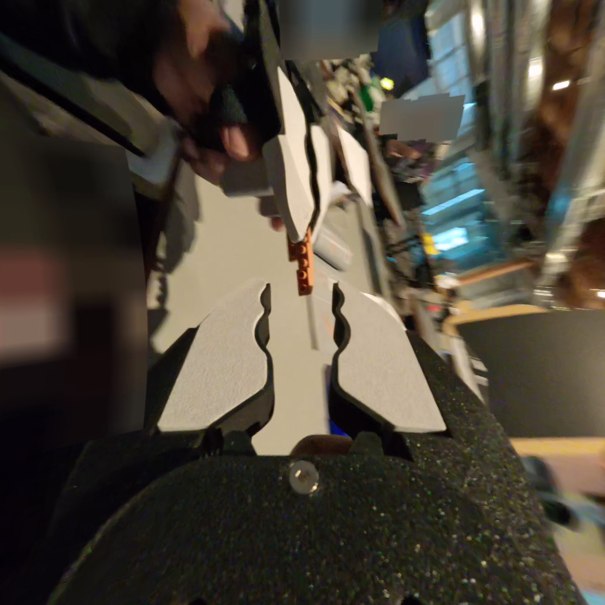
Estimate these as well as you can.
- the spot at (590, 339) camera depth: 60 cm
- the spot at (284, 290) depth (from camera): 37 cm
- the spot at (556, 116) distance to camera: 410 cm
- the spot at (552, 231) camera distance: 424 cm
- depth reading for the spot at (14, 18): 17 cm
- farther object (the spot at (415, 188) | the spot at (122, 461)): the spot at (415, 188)
